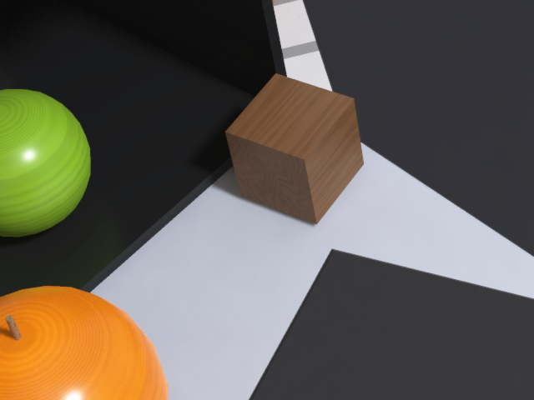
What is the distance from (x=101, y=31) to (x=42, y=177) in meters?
0.141

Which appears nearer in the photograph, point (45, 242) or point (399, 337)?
point (399, 337)

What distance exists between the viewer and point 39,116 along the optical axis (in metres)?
0.595

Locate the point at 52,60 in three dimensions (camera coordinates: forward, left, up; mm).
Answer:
(701, 100, 65)

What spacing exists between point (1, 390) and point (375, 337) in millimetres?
260

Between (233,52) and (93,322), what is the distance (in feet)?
0.613

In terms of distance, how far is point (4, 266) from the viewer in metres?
0.615

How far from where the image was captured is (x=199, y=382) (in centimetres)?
56.8

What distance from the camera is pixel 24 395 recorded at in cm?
48.3

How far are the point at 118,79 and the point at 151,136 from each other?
0.144 ft

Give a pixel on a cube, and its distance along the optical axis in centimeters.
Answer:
[295,147], 58.9 centimeters

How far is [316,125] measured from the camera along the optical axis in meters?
0.596

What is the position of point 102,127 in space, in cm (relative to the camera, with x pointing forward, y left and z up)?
(66.4, 7.3, 3.2)

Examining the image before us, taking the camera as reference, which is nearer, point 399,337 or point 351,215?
point 399,337

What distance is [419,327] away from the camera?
0.249 meters

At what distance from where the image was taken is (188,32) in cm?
66.7

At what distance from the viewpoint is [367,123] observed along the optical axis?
1598 mm

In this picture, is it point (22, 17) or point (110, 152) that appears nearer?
point (110, 152)
